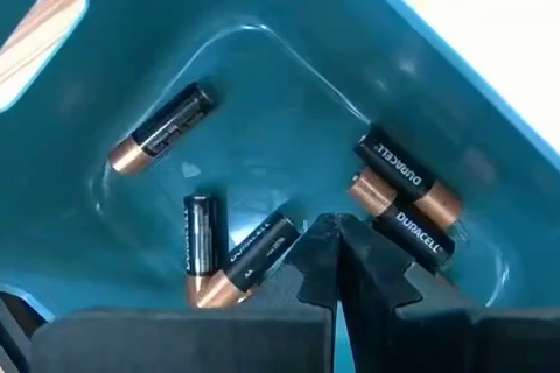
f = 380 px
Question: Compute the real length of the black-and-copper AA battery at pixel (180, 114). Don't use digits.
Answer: five centimetres

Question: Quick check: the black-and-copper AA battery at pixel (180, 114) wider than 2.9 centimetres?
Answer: no

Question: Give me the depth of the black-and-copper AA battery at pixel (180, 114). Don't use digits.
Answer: fifteen centimetres

